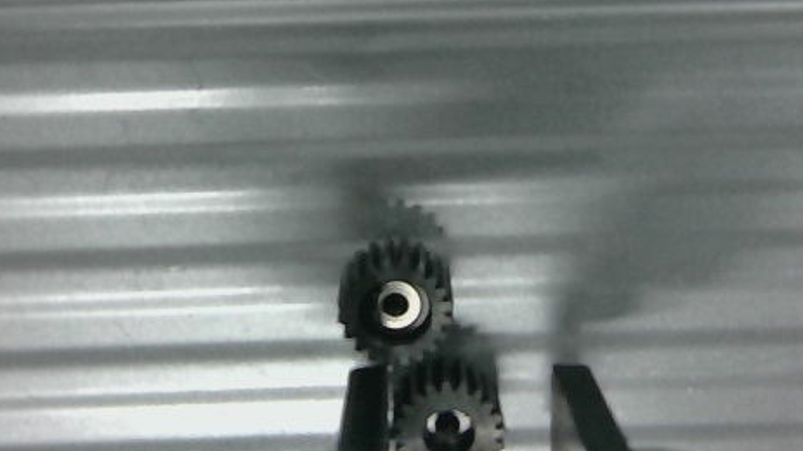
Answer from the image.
Give me the depth of the small black toothed bearing gear at <394, 292>. Roughly is fine. 15 cm
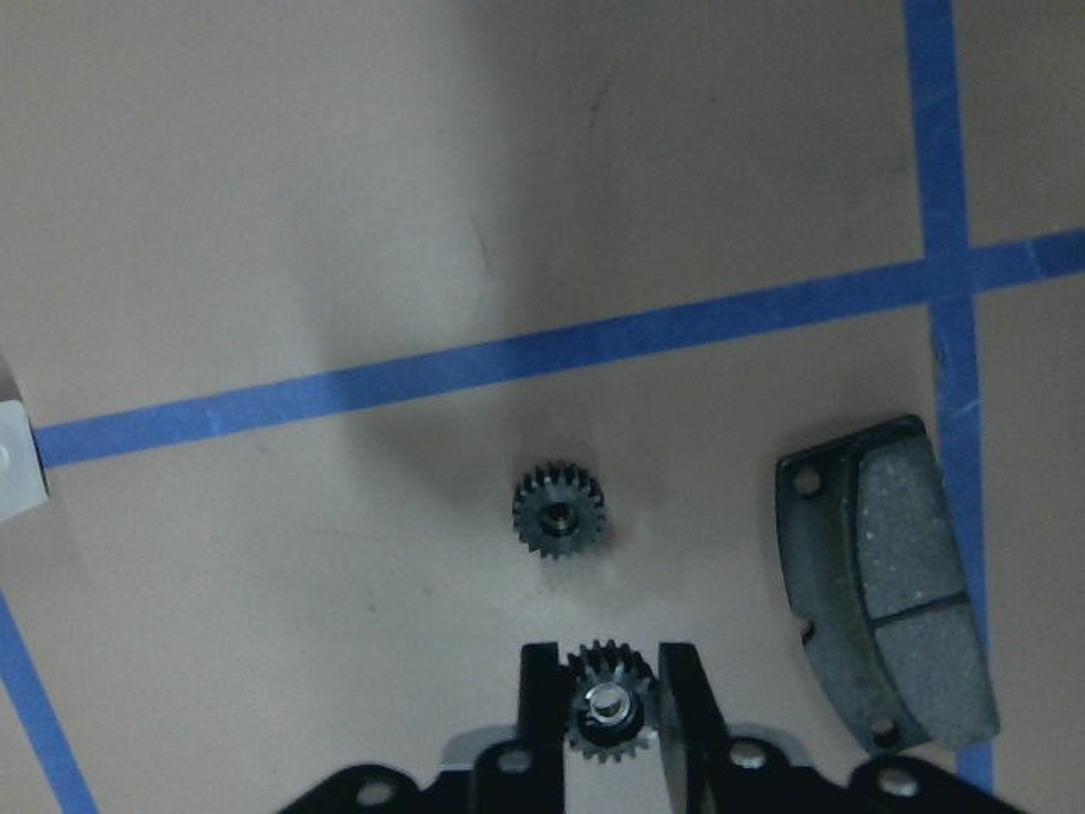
Give me the depth of the small black toothed bearing gear at <560, 516>. Roughly is fine. 19 cm
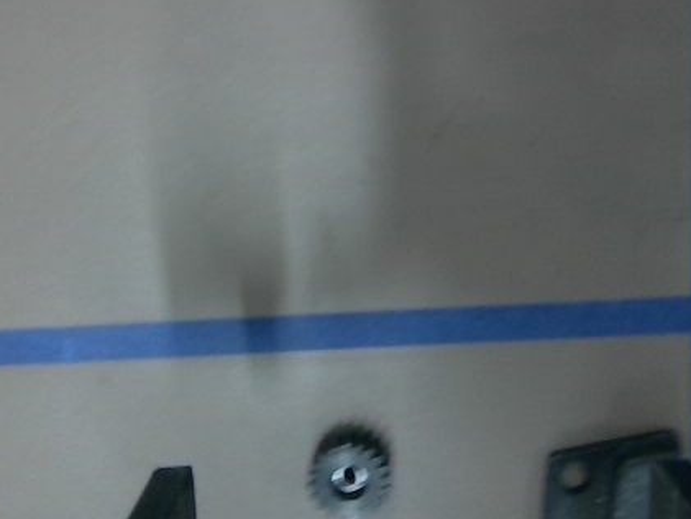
Give me the depth of the small black toothed bearing gear at <352, 455>. Roughly is fine. 21 cm
